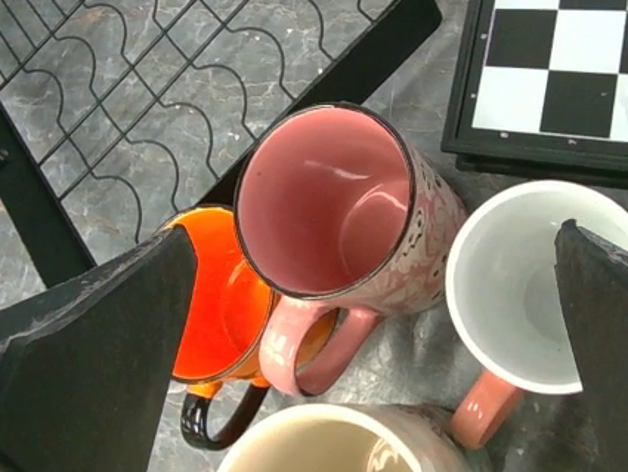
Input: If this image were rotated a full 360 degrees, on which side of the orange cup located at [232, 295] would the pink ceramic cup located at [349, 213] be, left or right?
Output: right
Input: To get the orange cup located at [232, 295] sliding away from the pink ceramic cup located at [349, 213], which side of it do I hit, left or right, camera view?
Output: right
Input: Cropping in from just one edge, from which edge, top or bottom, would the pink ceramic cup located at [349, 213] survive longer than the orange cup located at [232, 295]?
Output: bottom
